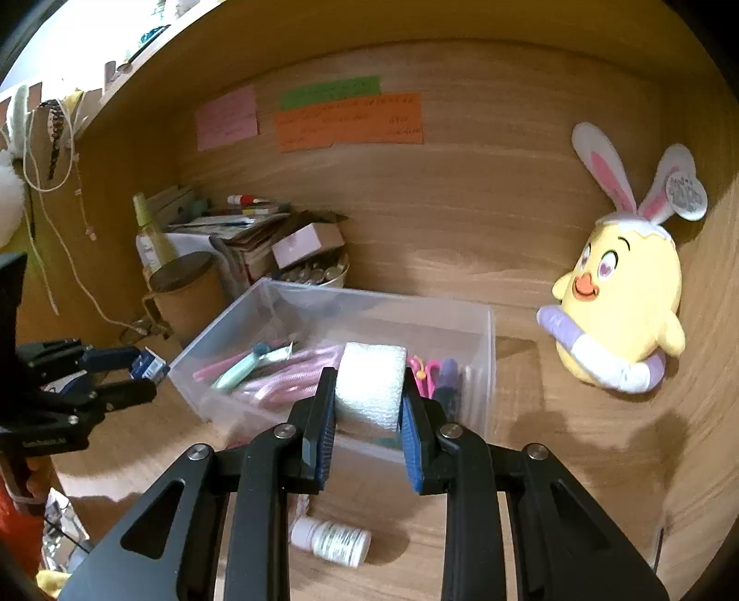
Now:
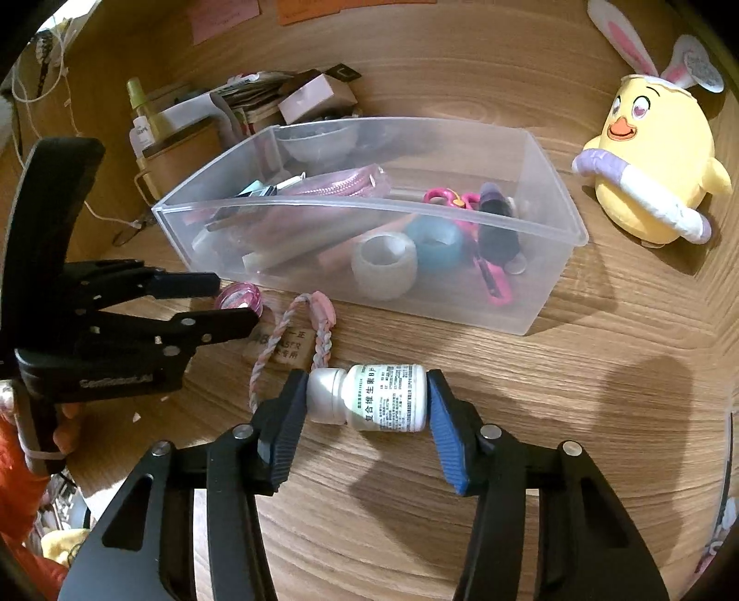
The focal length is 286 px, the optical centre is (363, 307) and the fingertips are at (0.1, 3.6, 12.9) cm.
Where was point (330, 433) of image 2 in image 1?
[306, 556]
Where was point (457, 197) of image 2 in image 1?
[421, 367]
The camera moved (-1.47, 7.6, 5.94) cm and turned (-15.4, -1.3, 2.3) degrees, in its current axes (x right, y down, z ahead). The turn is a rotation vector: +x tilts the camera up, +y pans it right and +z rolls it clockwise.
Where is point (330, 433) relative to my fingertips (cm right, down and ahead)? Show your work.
Match in image 1: (306, 556)
Lens distortion: too large to triangulate
Estimated depth ≈ 12.6 cm
Right of the camera ≈ -1.5 cm
Down from the camera ≈ 6.0 cm
Offset = (right, down, depth) - fingertips = (-1.5, 6.0, 12.6) - (0.1, 3.6, 12.9) = (-1.6, 2.4, -0.3) cm
Between the fingers? no
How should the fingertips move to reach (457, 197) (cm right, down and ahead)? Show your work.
Match in image 1: (421, 367)
Lens distortion: too large to triangulate
Estimated depth ≈ 22.6 cm
Right of the camera ≈ 8.2 cm
Down from the camera ≈ -9.6 cm
Offset = (right, down, depth) - fingertips = (8.2, -9.6, 22.6) - (0.1, 3.6, 12.9) = (8.1, -13.2, 9.7) cm
Between the fingers? no
